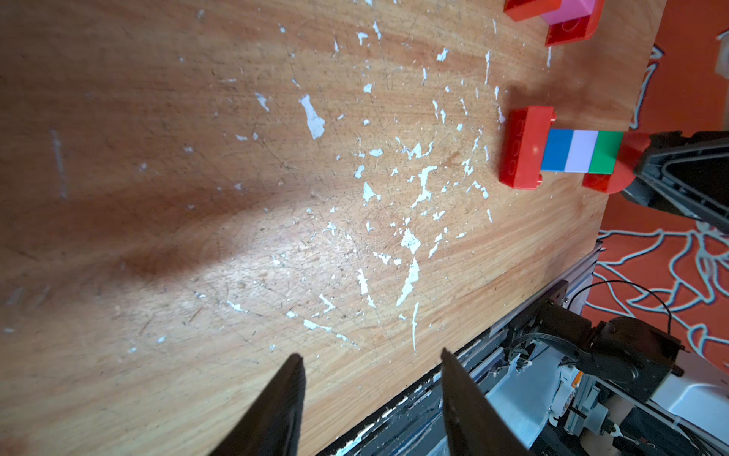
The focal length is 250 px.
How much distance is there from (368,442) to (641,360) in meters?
0.35

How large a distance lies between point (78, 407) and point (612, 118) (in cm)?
63.3

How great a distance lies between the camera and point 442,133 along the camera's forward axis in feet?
0.62

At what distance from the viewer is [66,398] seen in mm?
101

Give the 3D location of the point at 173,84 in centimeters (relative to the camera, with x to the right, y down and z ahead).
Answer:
(-7.3, -4.8, 9.6)

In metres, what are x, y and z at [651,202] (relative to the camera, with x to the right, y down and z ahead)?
(0.279, -0.017, 0.250)

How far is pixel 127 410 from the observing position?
0.12 meters

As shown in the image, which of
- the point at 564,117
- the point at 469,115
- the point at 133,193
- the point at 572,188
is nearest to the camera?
the point at 133,193

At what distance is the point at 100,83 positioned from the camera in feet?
0.28

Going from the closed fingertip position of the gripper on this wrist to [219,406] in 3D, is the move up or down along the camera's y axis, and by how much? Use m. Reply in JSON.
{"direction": "down", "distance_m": 0.044}

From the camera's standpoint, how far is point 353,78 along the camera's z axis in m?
0.14

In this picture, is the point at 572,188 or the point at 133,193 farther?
the point at 572,188

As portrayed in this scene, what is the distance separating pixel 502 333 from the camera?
370 millimetres

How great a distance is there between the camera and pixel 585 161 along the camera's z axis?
0.773 feet

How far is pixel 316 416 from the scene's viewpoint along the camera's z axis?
0.611 feet

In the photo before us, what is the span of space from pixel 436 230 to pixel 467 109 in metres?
0.09

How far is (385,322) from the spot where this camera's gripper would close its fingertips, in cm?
11.4

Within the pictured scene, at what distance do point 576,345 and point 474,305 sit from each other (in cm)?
21.9

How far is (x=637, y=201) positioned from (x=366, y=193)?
29.2 centimetres

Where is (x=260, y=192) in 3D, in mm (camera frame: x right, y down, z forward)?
(-52, -13, 124)

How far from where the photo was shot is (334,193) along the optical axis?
14.8 cm

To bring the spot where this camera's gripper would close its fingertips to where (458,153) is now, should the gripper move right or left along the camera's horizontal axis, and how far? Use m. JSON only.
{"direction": "right", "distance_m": 0.073}

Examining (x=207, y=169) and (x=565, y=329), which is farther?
(x=565, y=329)

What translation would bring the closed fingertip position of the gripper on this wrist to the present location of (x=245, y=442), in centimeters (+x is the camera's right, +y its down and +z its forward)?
(-2.9, -0.2, -3.6)

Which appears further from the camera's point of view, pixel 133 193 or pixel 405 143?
pixel 405 143

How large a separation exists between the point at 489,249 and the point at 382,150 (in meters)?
0.18

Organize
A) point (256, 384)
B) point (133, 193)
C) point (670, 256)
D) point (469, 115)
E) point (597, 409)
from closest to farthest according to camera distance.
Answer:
point (133, 193) < point (256, 384) < point (469, 115) < point (670, 256) < point (597, 409)
